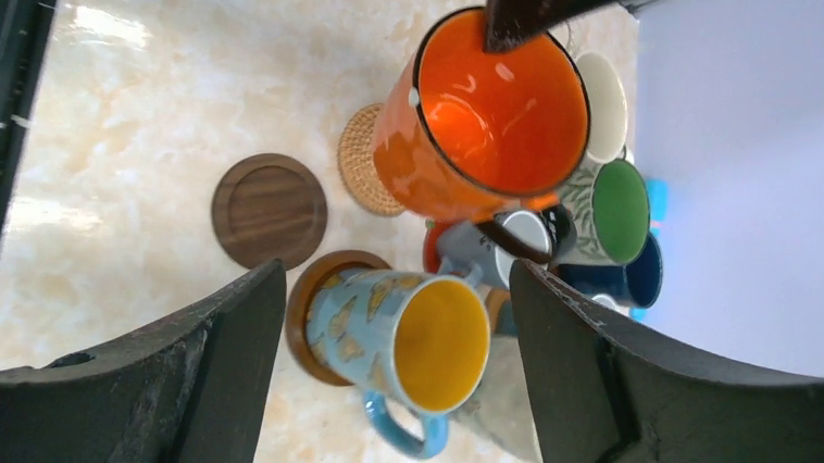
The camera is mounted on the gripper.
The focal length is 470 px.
Relative to where the hand is now, is the bare dark wooden coaster at (270, 209) left or right?
Aligning the TCP with the bare dark wooden coaster at (270, 209) requires a shift to the left.

does the brown coaster at (309, 296) fall within 30cm of gripper tips
Yes.

Along the line the hand is pointing, how far ahead of the fingertips does the bare dark wooden coaster at (270, 209) lie in cm?
Only counting the approach direction, the bare dark wooden coaster at (270, 209) is forward of the fingertip plane by 14.4cm.

